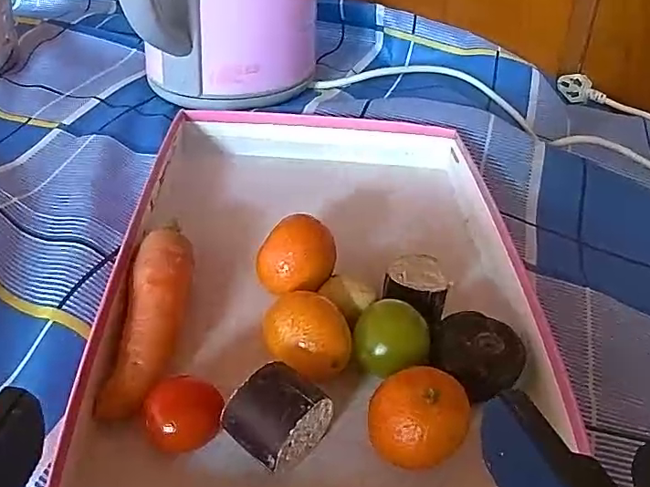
the small pale fruit at (349,296) camera distance:
0.24 meters
the red tomato at (182,413) range from camera:
0.19 meters
nearer to lens (the dark cut cylinder at (280,415) / the carrot at (152,317)):
The dark cut cylinder
the pink-rimmed tray at (507,257) compared to the dark round fruit at (481,354), nearer:
The dark round fruit
the red tomato at (182,413) breadth:
0.03 meters
the green fruit at (392,337) depth value:
0.21 meters
